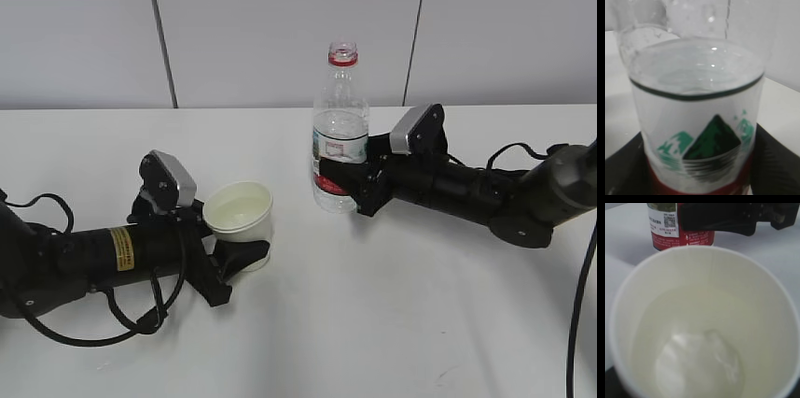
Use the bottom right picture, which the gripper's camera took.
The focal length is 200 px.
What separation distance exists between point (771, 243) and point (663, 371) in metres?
0.236

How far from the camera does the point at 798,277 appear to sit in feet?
0.727

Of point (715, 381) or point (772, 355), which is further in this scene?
point (715, 381)

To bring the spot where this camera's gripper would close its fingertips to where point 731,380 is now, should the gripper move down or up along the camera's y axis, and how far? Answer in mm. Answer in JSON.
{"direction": "down", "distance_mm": 21}

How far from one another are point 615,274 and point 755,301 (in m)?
0.151

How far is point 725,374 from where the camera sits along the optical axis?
13.6 centimetres

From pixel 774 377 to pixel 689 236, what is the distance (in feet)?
0.384

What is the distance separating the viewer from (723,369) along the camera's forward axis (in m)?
0.138

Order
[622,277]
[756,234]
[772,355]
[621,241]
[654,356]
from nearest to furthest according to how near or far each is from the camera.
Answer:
[772,355], [654,356], [622,277], [621,241], [756,234]

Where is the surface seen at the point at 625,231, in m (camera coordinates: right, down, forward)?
(-0.112, -0.100, 0.285)

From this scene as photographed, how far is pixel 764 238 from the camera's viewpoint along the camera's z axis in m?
0.298

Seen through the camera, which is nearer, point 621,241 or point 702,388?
point 702,388

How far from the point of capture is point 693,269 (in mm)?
112

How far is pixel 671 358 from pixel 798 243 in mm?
251

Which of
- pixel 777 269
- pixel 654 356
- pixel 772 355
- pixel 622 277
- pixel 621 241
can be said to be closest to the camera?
pixel 772 355

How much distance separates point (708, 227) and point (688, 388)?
11.8cm

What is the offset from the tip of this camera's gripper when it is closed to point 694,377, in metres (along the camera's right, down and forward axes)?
(-0.005, 0.020, 0.014)

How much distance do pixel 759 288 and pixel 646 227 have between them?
0.820ft

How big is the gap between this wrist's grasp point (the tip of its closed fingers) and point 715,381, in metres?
0.027

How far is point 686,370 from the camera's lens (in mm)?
138

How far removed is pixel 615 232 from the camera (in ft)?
0.922

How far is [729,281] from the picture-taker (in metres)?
0.118

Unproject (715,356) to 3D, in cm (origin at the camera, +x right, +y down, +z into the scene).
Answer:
(1.0, 3.9, 14.3)

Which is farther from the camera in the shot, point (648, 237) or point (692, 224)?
point (648, 237)

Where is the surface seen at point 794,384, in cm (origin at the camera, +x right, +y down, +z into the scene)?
(3.3, 3.0, 7.4)

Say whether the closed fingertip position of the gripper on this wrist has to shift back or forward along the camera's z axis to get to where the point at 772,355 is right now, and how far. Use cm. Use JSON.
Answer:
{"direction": "back", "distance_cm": 2.9}

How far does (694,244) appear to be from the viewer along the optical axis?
0.161 meters
